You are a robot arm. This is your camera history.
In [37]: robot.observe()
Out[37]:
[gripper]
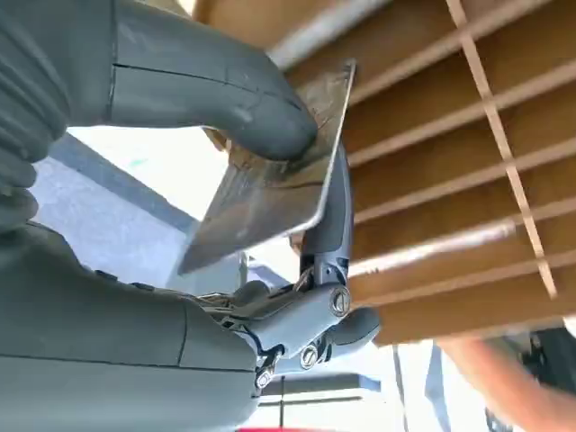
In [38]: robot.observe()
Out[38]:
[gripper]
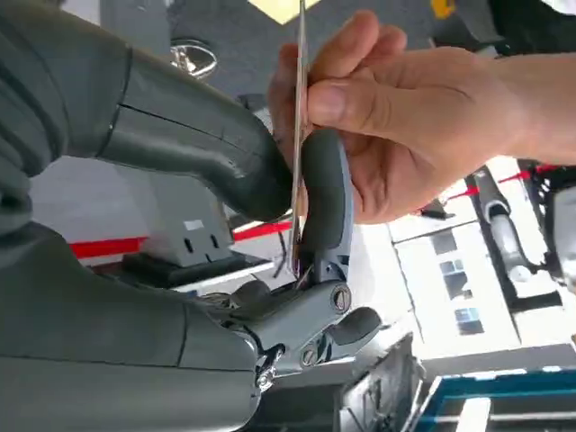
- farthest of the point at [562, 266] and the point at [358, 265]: point at [358, 265]
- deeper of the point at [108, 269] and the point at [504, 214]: point at [504, 214]
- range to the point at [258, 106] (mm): 2521
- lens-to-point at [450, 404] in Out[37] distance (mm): 3256
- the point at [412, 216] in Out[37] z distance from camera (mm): 195
